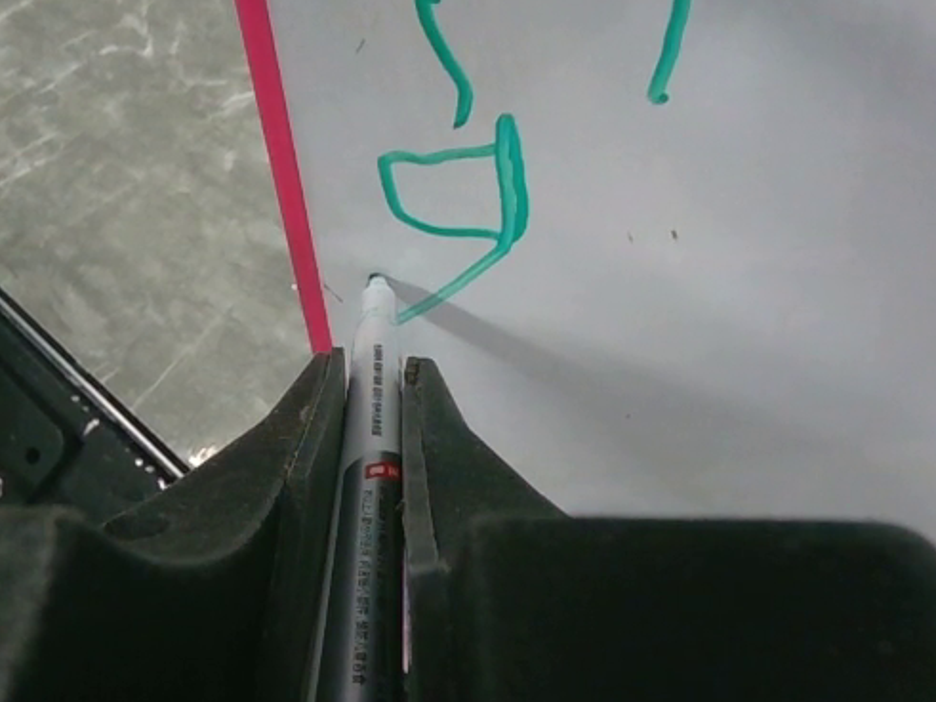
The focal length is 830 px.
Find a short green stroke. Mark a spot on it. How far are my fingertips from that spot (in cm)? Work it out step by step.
Where the fingertips would meet: at (375, 375), depth ≈ 14.9 cm
Short green stroke: at (502, 235), depth ≈ 18.1 cm
Forward = object depth - fingertip depth = 18.1 - 14.9 = 3.2 cm
Right of the fingertips ≈ 2.6 cm
Down from the fingertips ≈ -2.6 cm
Distance = √(forward² + right² + down²) = √(3.2² + 2.6² + (-2.6)²) = 4.9 cm
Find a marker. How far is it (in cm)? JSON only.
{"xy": [355, 680], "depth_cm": 8.5}
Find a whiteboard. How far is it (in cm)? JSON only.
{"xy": [799, 50], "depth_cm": 13.8}
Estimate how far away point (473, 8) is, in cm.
14.4
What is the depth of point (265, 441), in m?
0.102
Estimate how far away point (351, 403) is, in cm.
13.0
